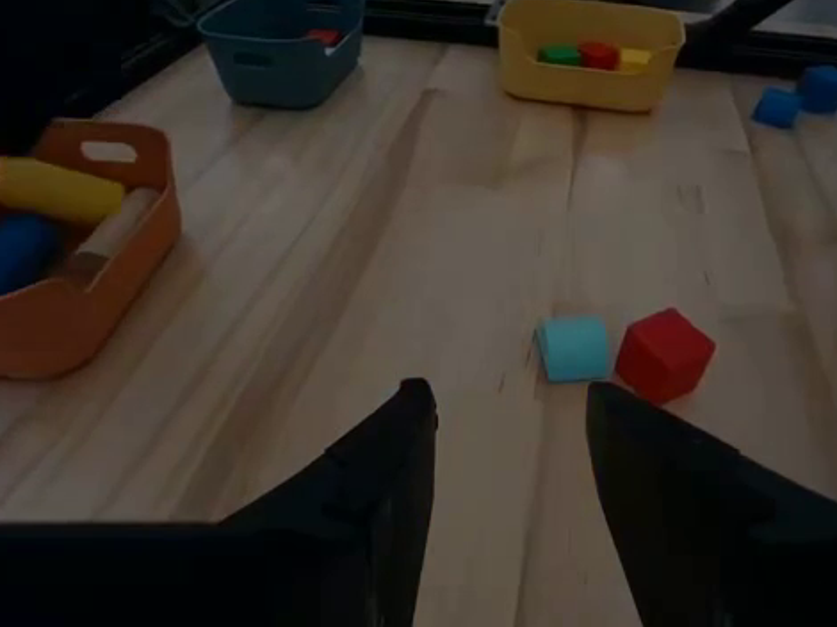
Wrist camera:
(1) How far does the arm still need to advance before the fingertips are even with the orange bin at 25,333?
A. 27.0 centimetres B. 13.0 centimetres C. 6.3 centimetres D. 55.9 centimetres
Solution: B. 13.0 centimetres
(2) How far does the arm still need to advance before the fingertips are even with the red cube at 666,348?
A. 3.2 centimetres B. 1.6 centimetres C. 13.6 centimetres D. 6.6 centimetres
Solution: C. 13.6 centimetres
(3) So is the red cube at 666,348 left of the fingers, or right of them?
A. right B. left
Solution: A. right
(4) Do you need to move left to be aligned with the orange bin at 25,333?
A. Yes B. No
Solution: A. Yes
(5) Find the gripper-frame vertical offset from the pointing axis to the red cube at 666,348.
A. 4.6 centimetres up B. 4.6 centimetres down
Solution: B. 4.6 centimetres down
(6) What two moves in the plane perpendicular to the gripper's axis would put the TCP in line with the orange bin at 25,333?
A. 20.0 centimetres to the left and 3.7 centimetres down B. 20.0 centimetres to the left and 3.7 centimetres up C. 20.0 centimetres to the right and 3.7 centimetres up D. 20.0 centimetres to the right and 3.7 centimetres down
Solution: A. 20.0 centimetres to the left and 3.7 centimetres down
